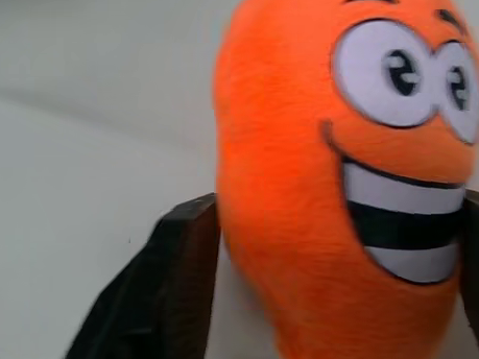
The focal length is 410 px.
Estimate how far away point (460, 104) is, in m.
0.09
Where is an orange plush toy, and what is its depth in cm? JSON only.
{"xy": [352, 92], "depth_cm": 7.7}
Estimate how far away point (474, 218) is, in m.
0.08
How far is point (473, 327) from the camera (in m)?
0.08
